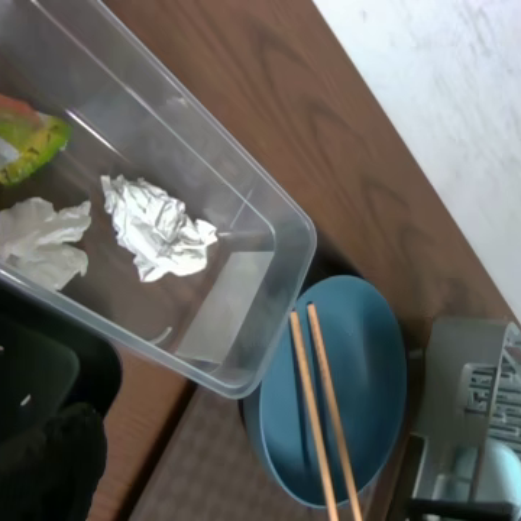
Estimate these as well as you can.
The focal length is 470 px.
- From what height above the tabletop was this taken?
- 324 mm.
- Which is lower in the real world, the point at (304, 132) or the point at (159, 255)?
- The point at (304, 132).
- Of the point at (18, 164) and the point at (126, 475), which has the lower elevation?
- The point at (126, 475).
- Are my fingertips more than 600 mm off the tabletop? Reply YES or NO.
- NO.
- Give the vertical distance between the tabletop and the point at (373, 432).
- 32 mm.
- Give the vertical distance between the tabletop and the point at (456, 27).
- 126 mm.
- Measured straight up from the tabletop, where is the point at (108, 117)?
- 30 mm.
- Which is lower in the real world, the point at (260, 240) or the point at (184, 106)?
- The point at (260, 240).
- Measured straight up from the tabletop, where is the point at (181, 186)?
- 29 mm.
